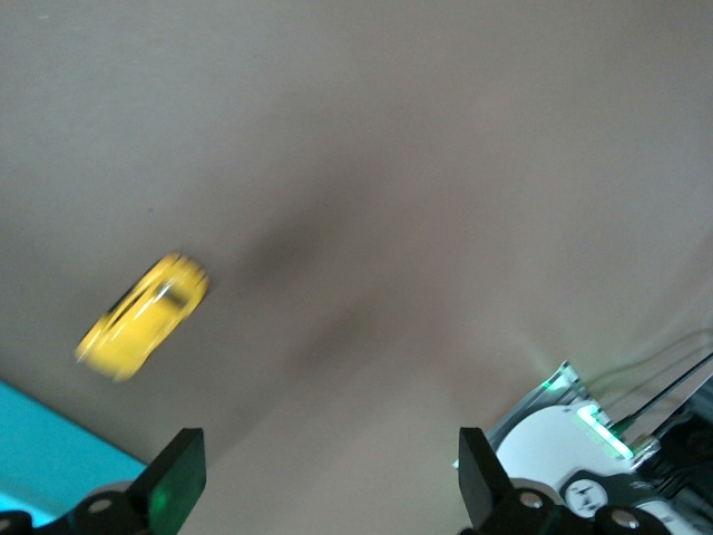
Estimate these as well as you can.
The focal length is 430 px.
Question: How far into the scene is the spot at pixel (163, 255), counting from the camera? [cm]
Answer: 34 centimeters

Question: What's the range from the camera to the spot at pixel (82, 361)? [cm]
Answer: 35 centimeters

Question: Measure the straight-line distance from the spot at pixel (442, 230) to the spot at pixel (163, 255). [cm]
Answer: 25 centimeters

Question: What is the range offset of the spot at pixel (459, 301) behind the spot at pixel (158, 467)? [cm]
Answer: 33 centimeters

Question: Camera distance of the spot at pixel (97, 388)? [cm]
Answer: 36 centimeters

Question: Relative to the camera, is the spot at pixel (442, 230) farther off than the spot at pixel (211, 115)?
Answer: yes

